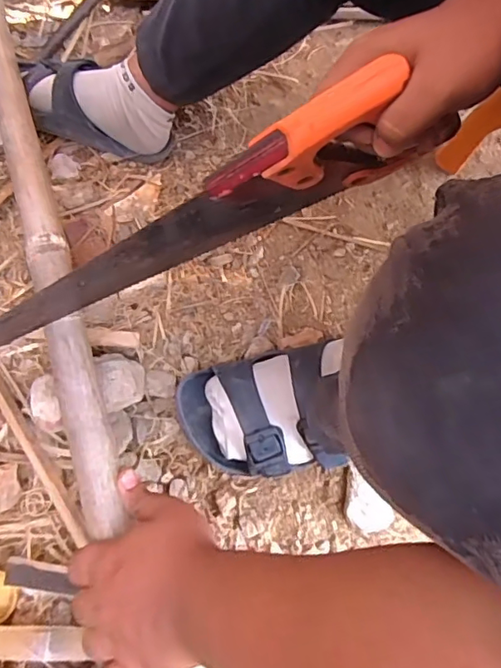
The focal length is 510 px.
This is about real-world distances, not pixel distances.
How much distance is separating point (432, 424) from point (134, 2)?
2.745 ft

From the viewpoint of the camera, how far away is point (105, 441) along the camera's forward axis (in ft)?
1.62

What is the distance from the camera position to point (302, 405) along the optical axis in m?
0.56

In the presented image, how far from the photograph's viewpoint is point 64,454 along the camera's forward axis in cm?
57.0

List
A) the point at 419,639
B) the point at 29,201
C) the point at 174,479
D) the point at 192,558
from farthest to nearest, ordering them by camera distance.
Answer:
the point at 174,479 → the point at 29,201 → the point at 192,558 → the point at 419,639

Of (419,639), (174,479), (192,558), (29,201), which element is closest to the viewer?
(419,639)

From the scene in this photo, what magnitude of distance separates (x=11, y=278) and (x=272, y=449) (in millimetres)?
359

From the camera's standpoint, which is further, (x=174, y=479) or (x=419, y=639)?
(x=174, y=479)

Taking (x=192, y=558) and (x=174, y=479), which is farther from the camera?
(x=174, y=479)

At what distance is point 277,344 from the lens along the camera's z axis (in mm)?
622

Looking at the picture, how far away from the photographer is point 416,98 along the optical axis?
0.853 ft

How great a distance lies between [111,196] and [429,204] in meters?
0.43

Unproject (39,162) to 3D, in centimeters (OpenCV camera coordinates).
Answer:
(-24.5, -20.0, 54.8)

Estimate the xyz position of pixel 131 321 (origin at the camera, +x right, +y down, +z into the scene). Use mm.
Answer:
(-138, -23, 602)

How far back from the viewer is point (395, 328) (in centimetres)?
20.9

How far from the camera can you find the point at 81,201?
631 millimetres

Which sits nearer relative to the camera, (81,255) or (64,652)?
(64,652)

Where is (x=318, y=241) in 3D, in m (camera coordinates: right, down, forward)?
(0.089, -0.130, 0.670)

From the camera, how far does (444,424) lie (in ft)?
0.63

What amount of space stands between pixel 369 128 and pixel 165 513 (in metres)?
0.33

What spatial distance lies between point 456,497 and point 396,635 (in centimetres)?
10.8

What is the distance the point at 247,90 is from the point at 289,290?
0.32 m

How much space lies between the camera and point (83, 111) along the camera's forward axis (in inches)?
23.94
